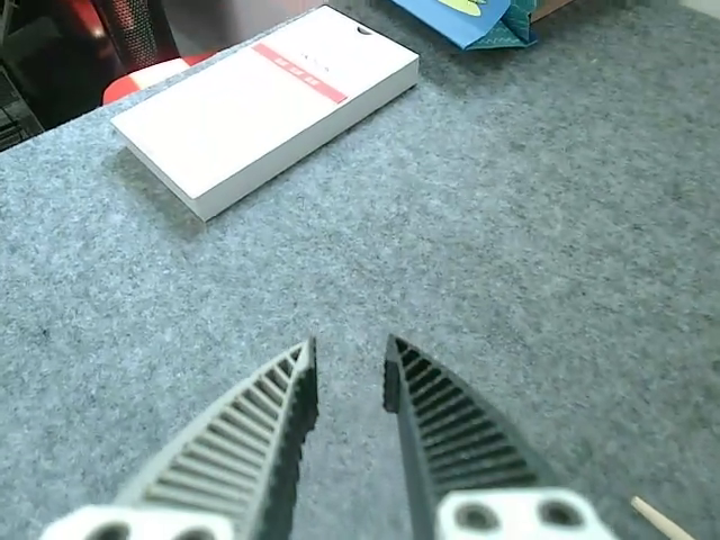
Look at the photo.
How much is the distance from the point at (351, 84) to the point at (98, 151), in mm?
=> around 178 mm
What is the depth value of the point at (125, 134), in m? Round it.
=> around 0.33 m
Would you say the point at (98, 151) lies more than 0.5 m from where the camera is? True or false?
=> false
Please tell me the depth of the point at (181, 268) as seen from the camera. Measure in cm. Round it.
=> around 29 cm
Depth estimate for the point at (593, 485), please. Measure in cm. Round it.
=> around 21 cm
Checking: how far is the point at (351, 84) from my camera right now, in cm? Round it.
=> around 34 cm
